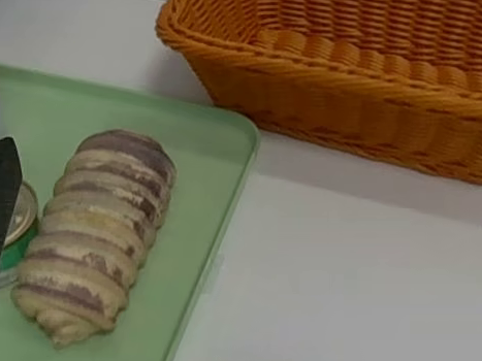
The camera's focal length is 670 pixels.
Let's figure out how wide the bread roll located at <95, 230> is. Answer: 6.7 cm
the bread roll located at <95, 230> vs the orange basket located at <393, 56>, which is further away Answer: The orange basket
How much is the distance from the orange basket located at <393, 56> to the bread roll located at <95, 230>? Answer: 32.7 cm
